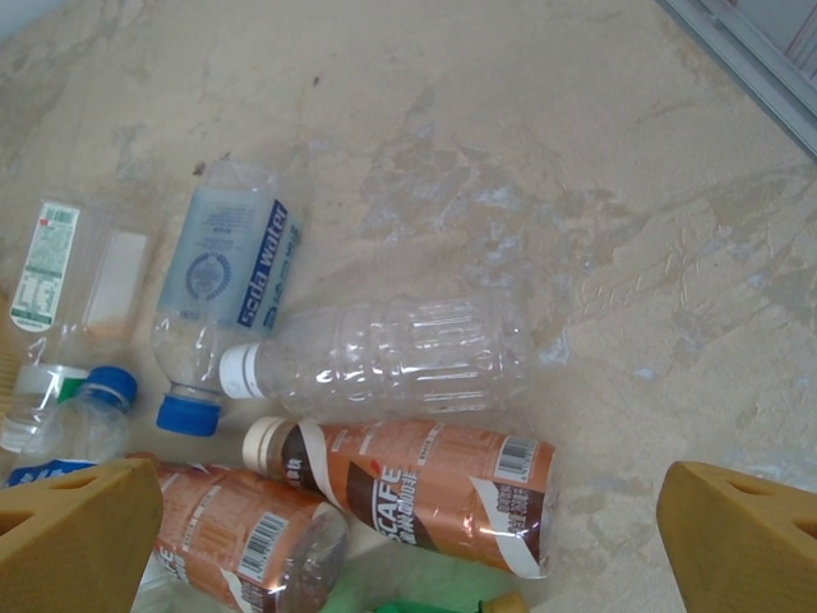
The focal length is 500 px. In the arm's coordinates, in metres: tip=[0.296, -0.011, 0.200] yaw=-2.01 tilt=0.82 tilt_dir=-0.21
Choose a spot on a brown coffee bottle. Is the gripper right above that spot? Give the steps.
Brown coffee bottle: at (421, 491)
Spot straight below the gripper: (481, 477)
Error right in the image ≈ -0.026 m
Error up in the image ≈ -0.006 m
Image right, in the arm's axes = (cos(yaw), sin(yaw)) = (cos(-2.01), sin(-2.01)) = (-0.425, -0.905)
Image up, in the arm's axes = (-sin(yaw), cos(yaw)) = (0.905, -0.425)
Move = error right * image right + error up * image up = -0.026 * (-0.425, -0.905) + (-0.006) * (0.905, -0.425) = (0.006, 0.026) m
Goal = tip + move = (0.296, -0.011) + (0.006, 0.026) = (0.302, 0.015) m
Distance to move = sqrt(0.006^2 + 0.026^2) = 0.027 m
Lined up (within 0.02 m)? 0.027 >= 0.02, so no
